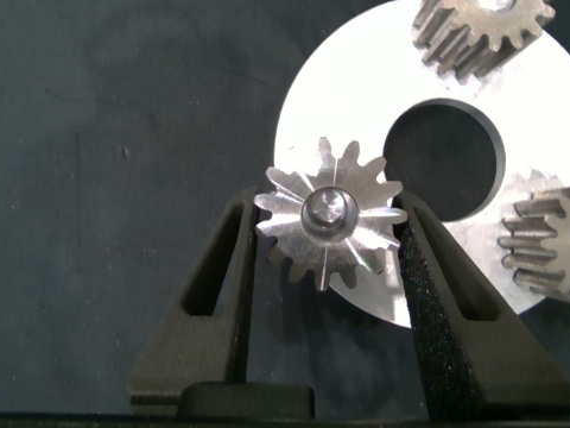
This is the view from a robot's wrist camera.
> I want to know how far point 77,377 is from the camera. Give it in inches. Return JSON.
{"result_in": 6.3}
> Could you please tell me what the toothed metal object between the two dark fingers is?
A metal gear
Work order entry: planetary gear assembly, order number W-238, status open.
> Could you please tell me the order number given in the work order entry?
W-238
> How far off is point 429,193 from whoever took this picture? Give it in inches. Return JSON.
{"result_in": 6.4}
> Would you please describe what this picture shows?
A gripper's two dark fingers are positioned around a metal gear above a round silver plate with a large central hole and two other gears, all over a dark surface.
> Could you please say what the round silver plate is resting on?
The round silver plate is on a dark surface.
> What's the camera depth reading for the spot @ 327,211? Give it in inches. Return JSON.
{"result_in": 4.2}
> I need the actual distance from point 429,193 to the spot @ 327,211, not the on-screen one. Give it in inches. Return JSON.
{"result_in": 3.0}
